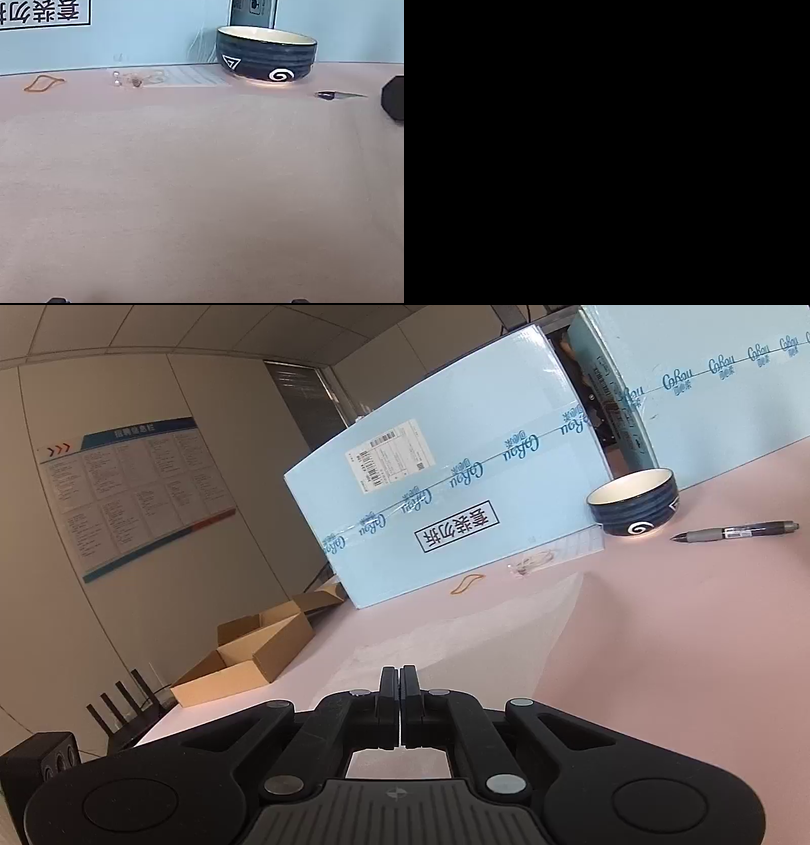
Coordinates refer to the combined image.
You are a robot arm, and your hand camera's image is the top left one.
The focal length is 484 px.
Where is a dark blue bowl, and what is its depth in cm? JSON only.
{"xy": [266, 53], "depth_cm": 47.6}
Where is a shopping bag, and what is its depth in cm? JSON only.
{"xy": [162, 213], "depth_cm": 25.4}
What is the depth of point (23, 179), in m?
0.28
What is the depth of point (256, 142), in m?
0.36
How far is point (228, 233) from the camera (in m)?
0.24
